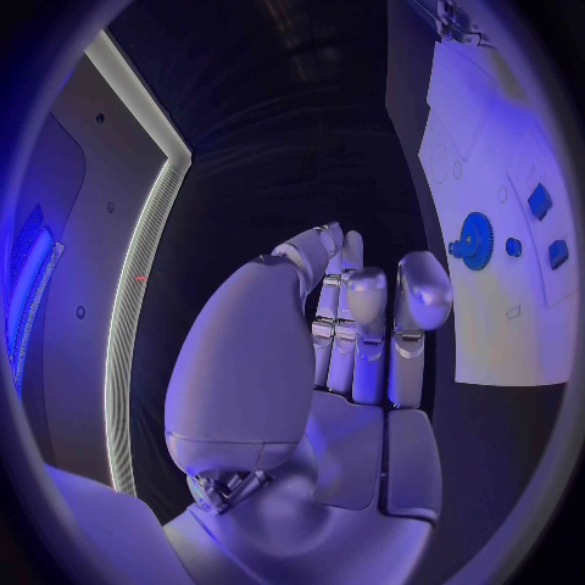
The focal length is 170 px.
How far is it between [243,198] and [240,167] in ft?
0.949

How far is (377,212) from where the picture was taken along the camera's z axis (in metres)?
0.664

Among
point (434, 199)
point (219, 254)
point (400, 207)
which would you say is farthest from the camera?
point (219, 254)

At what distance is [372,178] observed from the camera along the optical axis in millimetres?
710

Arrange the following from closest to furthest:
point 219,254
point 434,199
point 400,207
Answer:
point 434,199 < point 400,207 < point 219,254

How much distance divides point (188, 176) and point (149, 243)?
26.79 inches

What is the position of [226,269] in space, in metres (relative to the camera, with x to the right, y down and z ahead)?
(-0.374, -0.096, 0.847)

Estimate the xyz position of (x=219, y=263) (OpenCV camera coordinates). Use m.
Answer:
(-0.425, -0.128, 0.875)

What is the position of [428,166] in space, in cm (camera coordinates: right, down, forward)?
(28.1, -21.2, 24.2)

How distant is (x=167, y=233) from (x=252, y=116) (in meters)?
1.118

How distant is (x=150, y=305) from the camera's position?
41.00 inches

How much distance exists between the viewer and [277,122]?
1061mm

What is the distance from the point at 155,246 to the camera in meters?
1.184

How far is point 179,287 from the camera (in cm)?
95.5

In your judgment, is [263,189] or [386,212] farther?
[263,189]

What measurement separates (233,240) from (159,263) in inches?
33.33

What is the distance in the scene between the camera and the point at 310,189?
803mm

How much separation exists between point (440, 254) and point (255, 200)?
0.924 metres

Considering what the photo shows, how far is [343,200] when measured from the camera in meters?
0.730

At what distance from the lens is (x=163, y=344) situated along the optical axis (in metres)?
0.897

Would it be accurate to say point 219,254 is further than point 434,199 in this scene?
Yes

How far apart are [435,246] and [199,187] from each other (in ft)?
5.241

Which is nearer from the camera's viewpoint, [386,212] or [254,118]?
[386,212]
